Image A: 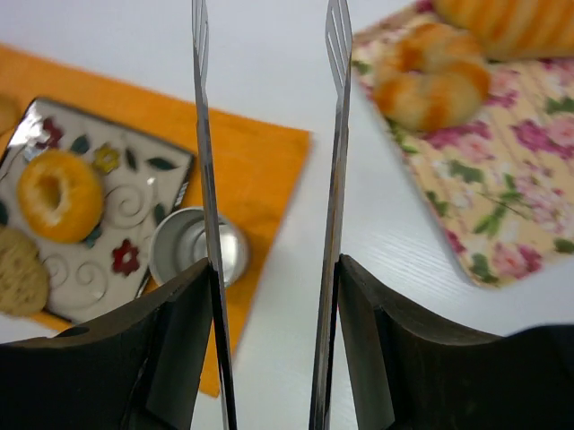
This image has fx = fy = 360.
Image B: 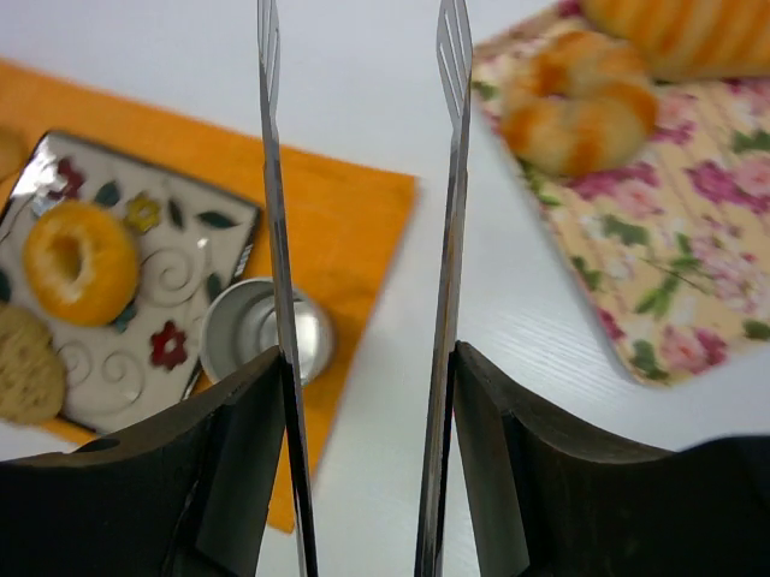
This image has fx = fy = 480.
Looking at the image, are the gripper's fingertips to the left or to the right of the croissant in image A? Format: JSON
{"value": "left"}
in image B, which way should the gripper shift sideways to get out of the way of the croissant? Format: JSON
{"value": "left"}
